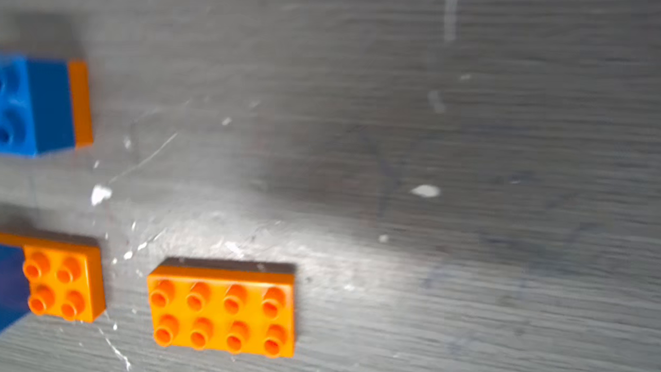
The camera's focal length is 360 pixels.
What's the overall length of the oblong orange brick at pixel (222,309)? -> 6.1 centimeters
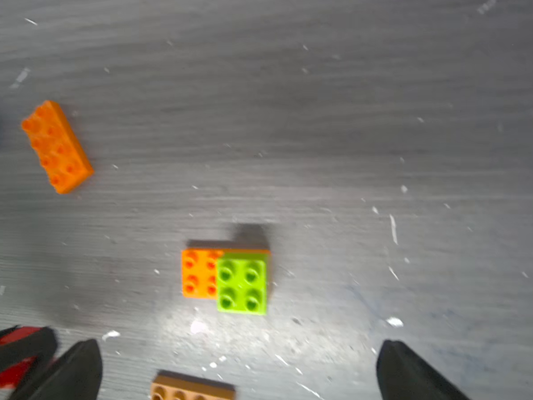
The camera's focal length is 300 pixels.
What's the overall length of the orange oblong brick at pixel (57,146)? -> 6.6 centimeters
